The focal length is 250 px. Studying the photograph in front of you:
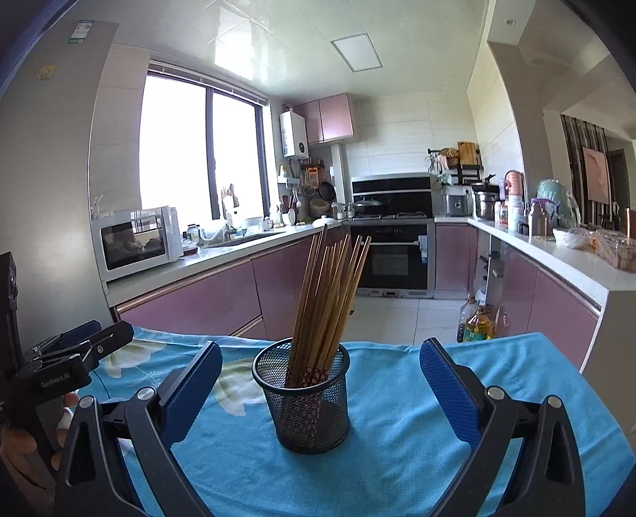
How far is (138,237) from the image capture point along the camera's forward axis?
79.0cm

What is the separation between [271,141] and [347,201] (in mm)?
1143

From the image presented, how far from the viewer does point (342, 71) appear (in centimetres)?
173.4

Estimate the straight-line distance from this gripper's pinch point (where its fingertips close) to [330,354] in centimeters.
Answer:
10.4

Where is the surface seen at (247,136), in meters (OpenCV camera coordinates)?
(-0.734, -1.423, 2.136)

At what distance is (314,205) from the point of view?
2837 millimetres

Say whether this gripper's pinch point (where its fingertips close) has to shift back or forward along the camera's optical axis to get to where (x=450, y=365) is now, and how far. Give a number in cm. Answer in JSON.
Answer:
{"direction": "back", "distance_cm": 4.6}

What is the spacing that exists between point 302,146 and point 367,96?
1045mm

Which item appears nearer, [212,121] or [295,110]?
[212,121]

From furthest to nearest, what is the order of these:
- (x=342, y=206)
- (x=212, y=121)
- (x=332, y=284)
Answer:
(x=342, y=206), (x=212, y=121), (x=332, y=284)

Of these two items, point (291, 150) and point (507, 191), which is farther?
point (291, 150)

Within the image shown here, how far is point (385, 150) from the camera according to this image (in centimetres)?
252.8

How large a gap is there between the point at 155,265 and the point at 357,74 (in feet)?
7.953

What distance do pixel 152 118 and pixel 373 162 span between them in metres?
2.358

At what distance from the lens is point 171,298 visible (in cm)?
77.9

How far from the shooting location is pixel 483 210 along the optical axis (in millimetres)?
1617

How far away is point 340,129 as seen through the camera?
2412mm

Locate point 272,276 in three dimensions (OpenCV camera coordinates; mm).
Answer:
(-270, 6, 1399)

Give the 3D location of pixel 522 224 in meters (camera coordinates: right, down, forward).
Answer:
(0.991, -0.249, 0.864)

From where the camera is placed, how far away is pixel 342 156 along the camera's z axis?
107.41 inches

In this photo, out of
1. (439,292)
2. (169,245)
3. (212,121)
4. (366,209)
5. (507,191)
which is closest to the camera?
(169,245)

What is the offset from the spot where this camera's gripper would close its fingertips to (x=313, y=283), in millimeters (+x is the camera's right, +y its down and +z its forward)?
(-7, -28, 131)

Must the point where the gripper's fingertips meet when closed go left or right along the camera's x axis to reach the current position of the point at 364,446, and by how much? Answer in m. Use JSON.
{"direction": "right", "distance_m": 0.045}

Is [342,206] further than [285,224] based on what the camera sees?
Yes

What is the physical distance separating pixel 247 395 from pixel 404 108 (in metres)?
3.096

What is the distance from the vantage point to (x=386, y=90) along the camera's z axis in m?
2.143

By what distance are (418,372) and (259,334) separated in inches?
42.78
